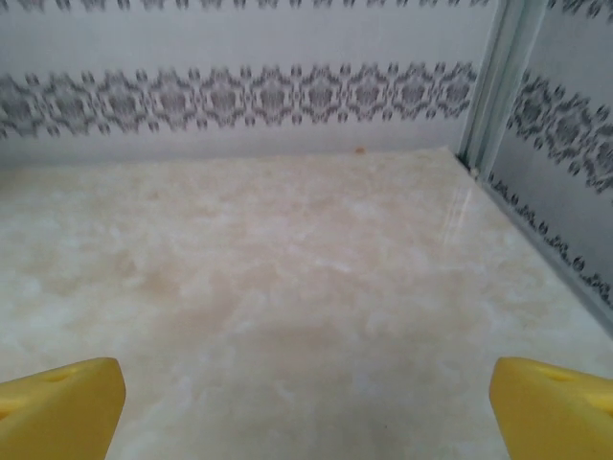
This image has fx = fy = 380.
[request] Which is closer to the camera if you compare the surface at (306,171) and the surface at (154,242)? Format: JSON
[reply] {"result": "surface at (154,242)"}
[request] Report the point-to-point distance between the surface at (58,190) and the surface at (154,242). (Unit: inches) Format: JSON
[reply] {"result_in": 6.6}
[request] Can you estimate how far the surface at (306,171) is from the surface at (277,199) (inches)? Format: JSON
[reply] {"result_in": 2.8}
